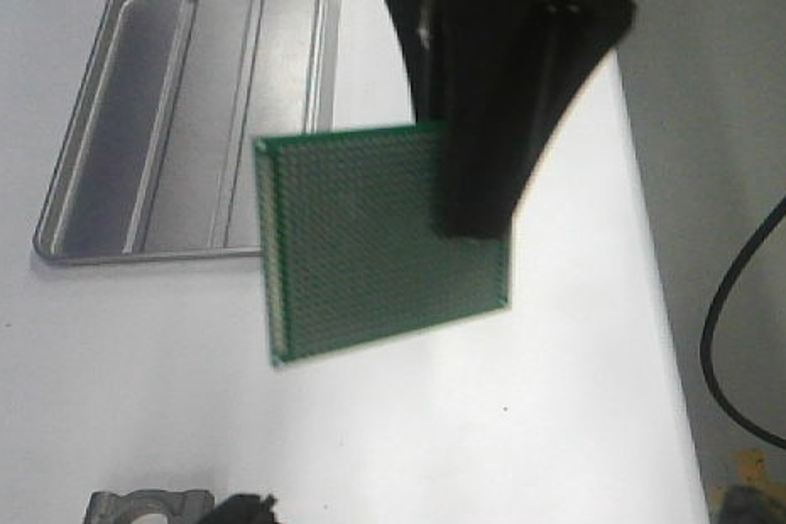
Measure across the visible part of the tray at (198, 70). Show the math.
Actual span: about 15.3 cm
Opposite edges: (70, 125), (328, 125)
Span in the image = 328 - 70 = 258 px
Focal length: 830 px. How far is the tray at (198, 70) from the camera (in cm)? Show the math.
Depth = focal length * actual span / span in the image = 830 * 15.3 / 258 = 49.2 cm
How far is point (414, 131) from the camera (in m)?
0.214
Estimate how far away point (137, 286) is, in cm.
43.9
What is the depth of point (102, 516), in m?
0.361
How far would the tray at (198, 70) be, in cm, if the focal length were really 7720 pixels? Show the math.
Depth = focal length * actual span / span in the image = 7720 * 15.3 / 258 = 457.8 cm
